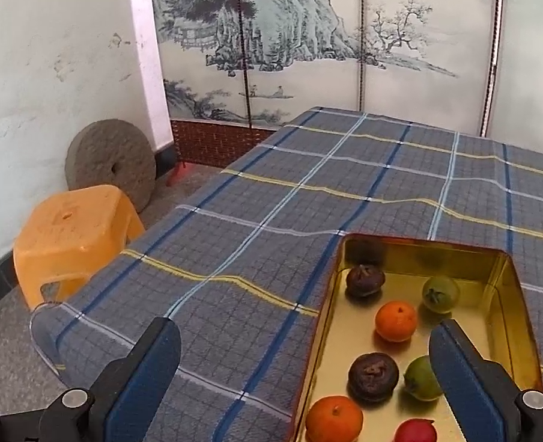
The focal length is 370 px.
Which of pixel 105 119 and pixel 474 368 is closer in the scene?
pixel 474 368

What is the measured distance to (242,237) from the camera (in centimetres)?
44.8

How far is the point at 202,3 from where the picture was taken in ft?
4.42

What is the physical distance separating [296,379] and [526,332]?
0.20 meters

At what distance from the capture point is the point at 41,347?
1.186 ft

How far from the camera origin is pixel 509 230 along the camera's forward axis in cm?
41.1

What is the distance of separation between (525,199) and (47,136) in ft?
5.32

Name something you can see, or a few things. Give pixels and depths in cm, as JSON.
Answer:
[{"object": "round millstone", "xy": [109, 169], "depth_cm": 153.6}, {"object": "plaid tablecloth", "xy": [421, 198], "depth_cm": 48.4}, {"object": "orange plastic stool", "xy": [76, 235], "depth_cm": 75.6}]

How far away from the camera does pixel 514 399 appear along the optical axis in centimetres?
6.7

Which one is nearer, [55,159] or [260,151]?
[260,151]

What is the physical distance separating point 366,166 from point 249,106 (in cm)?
107.6

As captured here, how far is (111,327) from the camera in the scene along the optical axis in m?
0.33

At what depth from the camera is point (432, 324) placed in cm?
31.2

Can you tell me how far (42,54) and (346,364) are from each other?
155.2cm

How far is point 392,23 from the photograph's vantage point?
1.02 meters

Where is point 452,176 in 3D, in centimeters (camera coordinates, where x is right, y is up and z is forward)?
(28.8, 7.2, 53.5)

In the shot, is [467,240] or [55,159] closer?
[467,240]

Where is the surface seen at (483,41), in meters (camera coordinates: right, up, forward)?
(0.575, 0.501, 0.808)
